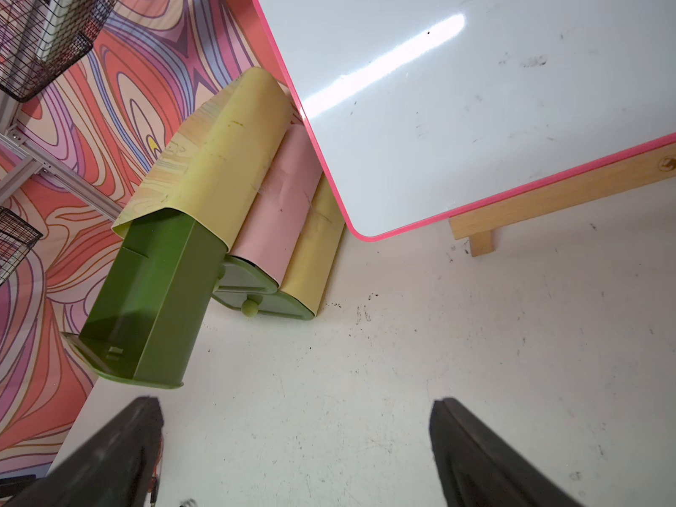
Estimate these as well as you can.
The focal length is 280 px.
the wooden stand at <614, 178> side-to-side offset = 235 mm to the right.
TCP to the wooden stand at <614, 178> along tool axis = 154 mm.
